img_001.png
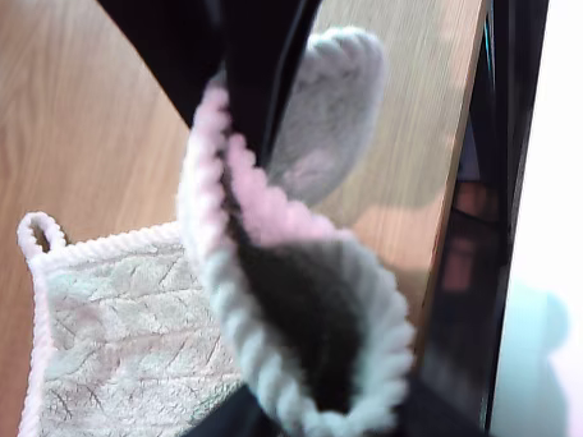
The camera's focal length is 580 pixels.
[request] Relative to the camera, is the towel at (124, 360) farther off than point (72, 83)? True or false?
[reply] False.
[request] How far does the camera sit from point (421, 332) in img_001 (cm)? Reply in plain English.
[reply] Along the camera's viewing axis, point (421, 332) in img_001 is 24.4 centimetres out.
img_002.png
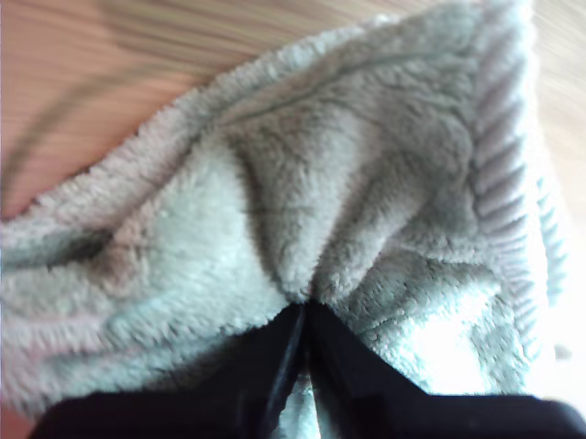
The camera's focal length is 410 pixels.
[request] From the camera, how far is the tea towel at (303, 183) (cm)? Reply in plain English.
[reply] The camera is separated from the tea towel at (303, 183) by 11.3 centimetres.
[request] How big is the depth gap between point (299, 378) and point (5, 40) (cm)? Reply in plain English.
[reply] The depth of point (299, 378) exceeds that of point (5, 40) by 3.2 centimetres.
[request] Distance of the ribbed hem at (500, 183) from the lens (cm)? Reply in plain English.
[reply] The ribbed hem at (500, 183) sits 11.9 centimetres from the camera.
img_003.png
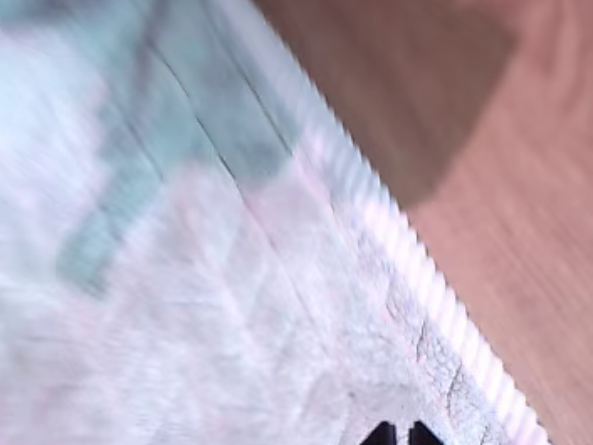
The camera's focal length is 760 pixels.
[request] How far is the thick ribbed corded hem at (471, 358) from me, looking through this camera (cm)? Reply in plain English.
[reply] Relative to the camera, the thick ribbed corded hem at (471, 358) sits at a depth of 23.1 centimetres.
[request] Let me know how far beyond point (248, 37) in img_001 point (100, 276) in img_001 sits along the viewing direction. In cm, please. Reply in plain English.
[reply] The additional distance from the camera to point (100, 276) in img_001, beyond point (248, 37) in img_001, is 19.6 centimetres.
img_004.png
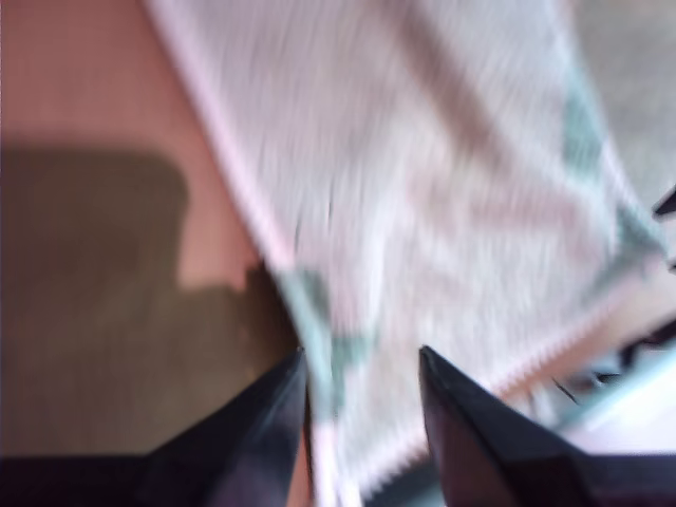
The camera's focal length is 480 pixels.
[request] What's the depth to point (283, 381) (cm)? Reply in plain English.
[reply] In camera coordinates, point (283, 381) has a depth of 11.0 centimetres.
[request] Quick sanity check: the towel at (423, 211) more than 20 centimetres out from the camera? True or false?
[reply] True.
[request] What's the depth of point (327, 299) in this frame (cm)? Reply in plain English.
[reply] Measured from the camera, point (327, 299) is 22.7 centimetres away.
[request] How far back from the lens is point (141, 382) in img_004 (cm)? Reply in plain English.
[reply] The z-distance from the camera to point (141, 382) in img_004 is 18.8 centimetres.
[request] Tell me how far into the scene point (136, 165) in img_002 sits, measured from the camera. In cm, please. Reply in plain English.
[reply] The range from the camera to point (136, 165) in img_002 is 10.0 centimetres.
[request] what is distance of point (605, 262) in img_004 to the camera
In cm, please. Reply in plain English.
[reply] Point (605, 262) in img_004 appears at a camera distance of 32.2 centimetres.
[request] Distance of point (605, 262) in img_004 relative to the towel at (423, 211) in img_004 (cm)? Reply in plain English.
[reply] A straight line from the towel at (423, 211) in img_004 to point (605, 262) in img_004 would be 15.3 centimetres long.
